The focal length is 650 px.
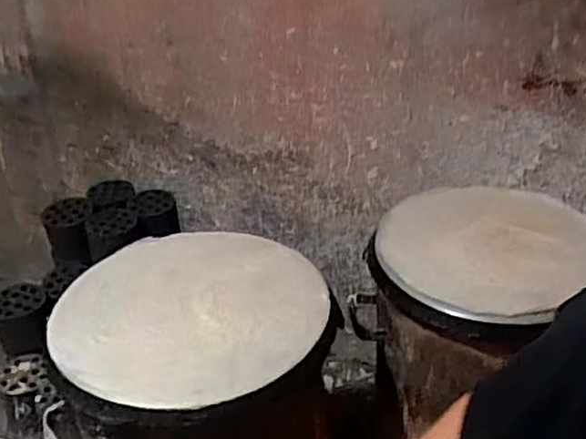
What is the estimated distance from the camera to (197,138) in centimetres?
172.3

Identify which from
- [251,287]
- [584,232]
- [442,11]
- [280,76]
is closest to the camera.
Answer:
[251,287]

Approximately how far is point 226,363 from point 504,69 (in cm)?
98.0

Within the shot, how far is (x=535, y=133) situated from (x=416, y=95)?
29.6 cm

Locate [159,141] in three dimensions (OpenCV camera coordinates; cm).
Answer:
(-35.4, -20.8, 175.2)

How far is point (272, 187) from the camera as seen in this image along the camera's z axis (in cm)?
173.2

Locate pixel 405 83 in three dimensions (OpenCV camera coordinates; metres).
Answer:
(0.263, -0.320, 1.508)

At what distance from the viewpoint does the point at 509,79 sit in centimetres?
144.8

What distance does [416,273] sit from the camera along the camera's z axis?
39.16 inches

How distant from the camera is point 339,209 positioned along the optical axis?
1.72m

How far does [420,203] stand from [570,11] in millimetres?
614

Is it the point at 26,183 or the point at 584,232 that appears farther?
the point at 26,183

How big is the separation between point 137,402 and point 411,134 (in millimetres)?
1012

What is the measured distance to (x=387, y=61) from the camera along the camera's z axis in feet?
4.86

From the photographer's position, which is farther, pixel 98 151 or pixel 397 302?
pixel 98 151

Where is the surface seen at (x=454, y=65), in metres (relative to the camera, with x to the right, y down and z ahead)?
(0.368, -0.352, 1.457)

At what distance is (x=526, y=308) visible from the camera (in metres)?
0.92

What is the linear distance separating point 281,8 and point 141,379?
92.7 centimetres

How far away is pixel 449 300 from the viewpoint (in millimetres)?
966

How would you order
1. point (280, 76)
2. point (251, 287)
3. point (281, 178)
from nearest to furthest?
point (251, 287) → point (280, 76) → point (281, 178)

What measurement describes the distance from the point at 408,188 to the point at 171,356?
962 mm

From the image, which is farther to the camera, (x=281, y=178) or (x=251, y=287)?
(x=281, y=178)

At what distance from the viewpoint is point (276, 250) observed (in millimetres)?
1045
